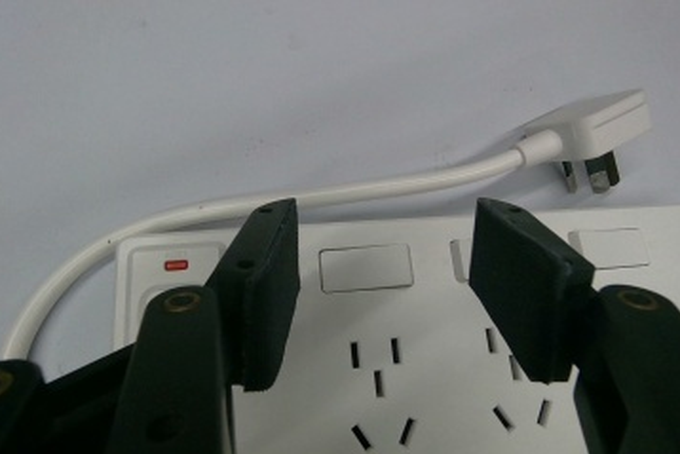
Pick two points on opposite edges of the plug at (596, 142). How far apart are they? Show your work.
Actual size ≈ 3.5 cm
Edge pixels: (560, 161), (648, 116)
Size in pixels = √((648 - 560)² + (161 - 116)²) = 99 px
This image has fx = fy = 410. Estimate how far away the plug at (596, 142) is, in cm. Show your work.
Distance from the camera = focal length · actual size / size in pixels = 410 · 3.5 / 99 = 14.5 cm
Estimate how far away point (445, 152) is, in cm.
17.6
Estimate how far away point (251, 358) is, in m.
0.074
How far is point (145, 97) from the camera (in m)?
0.165
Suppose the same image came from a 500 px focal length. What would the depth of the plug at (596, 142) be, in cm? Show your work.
Distance from the camera = focal length · actual size / size in pixels = 500 · 3.5 / 99 = 17.7 cm
